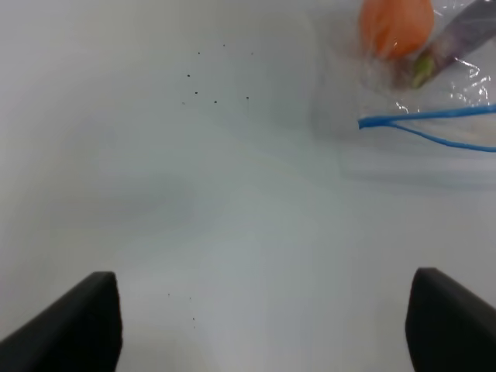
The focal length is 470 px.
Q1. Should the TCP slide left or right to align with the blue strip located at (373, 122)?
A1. right

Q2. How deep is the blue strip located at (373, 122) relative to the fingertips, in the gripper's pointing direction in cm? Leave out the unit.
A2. 40.7

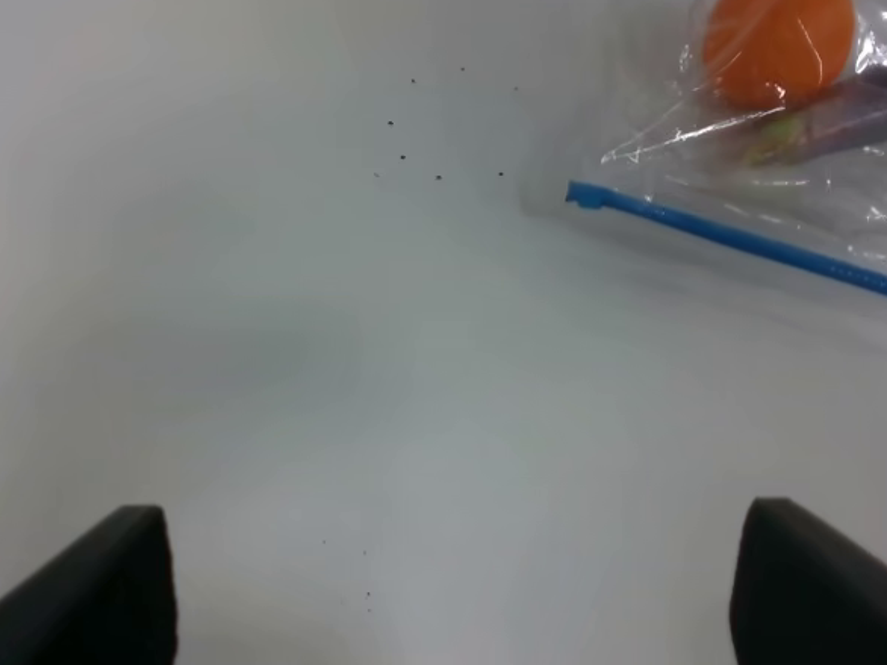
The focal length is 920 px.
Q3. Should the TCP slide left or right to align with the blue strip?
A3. right

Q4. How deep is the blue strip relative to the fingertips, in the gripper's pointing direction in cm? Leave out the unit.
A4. 41.4

